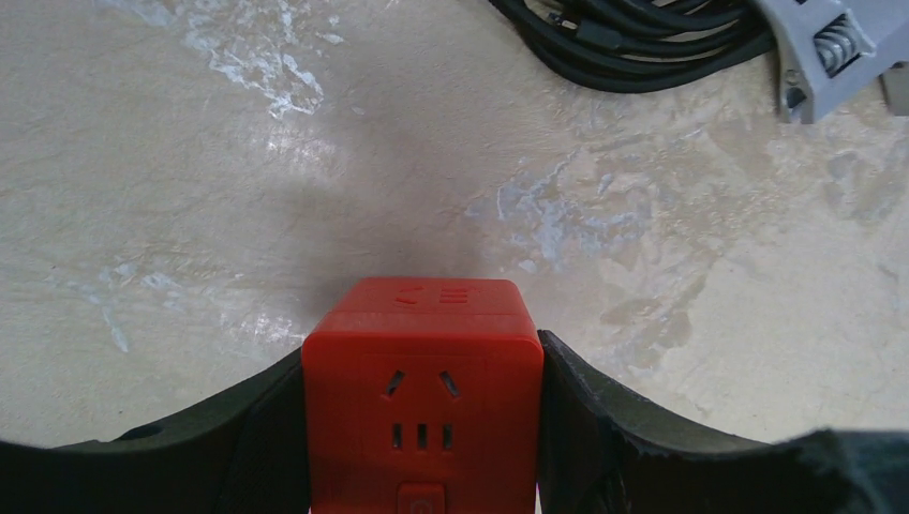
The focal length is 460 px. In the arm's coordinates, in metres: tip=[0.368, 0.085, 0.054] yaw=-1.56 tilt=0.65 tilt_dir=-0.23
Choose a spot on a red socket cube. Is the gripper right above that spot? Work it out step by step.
Red socket cube: pixel (421, 407)
Going straight down, the gripper lands at: (436, 336)
Gap right in the image ≈ -0.009 m
Gap up in the image ≈ -0.002 m
Image right, in the arm's axes = (cos(yaw), sin(yaw)) = (cos(-1.56), sin(-1.56)) = (0.011, -1.000)
Image up, in the arm's axes = (-sin(yaw), cos(yaw)) = (1.000, 0.011)
Move = gap right * image right + gap up * image up = -0.009 * (0.011, -1.000) + (-0.002) * (1.000, 0.011) = (-0.002, 0.009) m
New position = tip + move = (0.368, 0.085) + (-0.002, 0.009) = (0.366, 0.094) m
Distance to move = sqrt((-0.002)^2 + 0.009^2) = 0.009 m
Lined up (within 0.02 m)? 0.009 < 0.02, so yes
